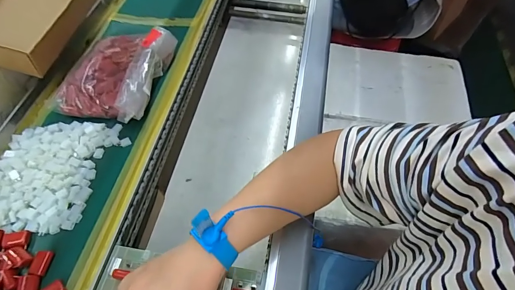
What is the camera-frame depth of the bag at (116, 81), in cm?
50.1
